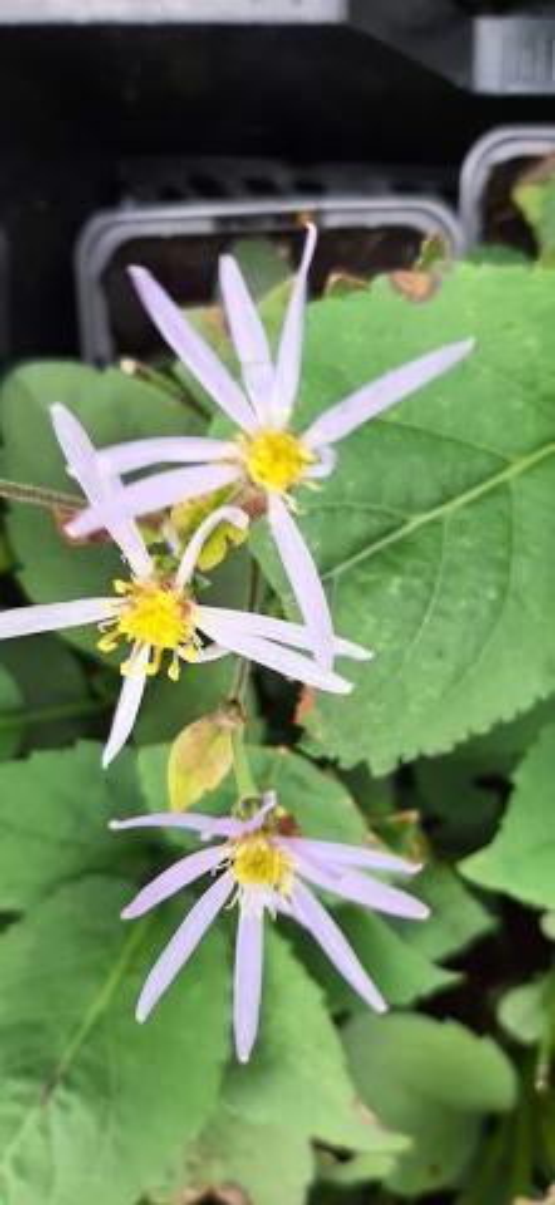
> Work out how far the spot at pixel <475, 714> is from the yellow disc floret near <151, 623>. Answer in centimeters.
4.0
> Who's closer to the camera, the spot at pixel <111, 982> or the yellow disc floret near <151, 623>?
yellow disc floret near <151, 623>
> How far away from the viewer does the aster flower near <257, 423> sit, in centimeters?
22.6
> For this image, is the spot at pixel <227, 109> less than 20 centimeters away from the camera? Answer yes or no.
No.
